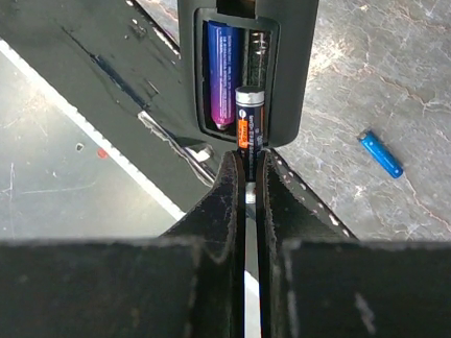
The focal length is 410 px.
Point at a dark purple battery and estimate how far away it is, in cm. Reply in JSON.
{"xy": [224, 46], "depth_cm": 13.0}
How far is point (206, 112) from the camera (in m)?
0.149
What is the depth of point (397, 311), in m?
0.030
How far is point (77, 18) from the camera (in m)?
0.320
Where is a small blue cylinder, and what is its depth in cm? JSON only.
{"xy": [369, 140], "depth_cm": 30.5}
